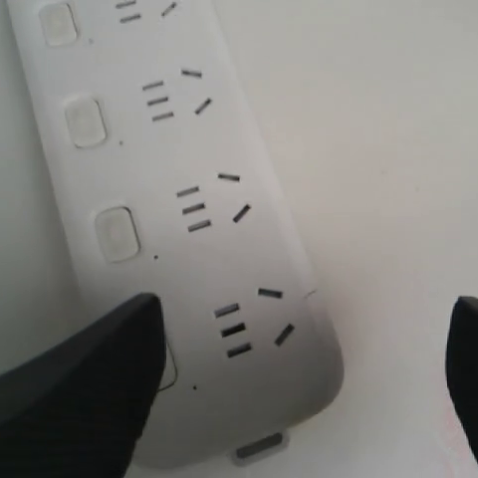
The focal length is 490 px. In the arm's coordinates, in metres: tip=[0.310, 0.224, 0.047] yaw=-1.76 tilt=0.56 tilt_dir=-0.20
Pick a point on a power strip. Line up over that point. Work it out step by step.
Power strip: at (174, 213)
Spot straight below the gripper: (303, 348)
Error right in the picture ≈ -0.043 m
Error up in the picture ≈ 0.042 m
Picture right, in the arm's axes = (cos(yaw), sin(yaw)) = (cos(-1.76), sin(-1.76)) = (-0.188, -0.982)
Picture up, in the arm's axes = (-sin(yaw), cos(yaw)) = (0.982, -0.188)
Move = error right × picture right + error up × picture up = -0.043 × (-0.188, -0.982) + 0.042 × (0.982, -0.188) = (0.049, 0.034) m
Goal = tip + move = (0.310, 0.224) + (0.049, 0.034) = (0.359, 0.258) m
Length of the move = √(0.049² + 0.034²) = 0.060 m
Lined up already (within 0.02 m)? 0.060 ≥ 0.02, so no
